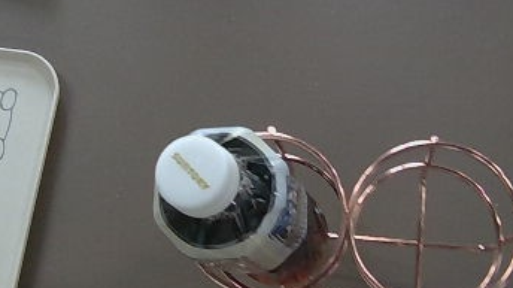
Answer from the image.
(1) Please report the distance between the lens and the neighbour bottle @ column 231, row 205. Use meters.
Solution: 0.315 meters.
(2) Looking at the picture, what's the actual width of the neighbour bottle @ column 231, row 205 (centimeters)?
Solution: 6.3 centimeters.
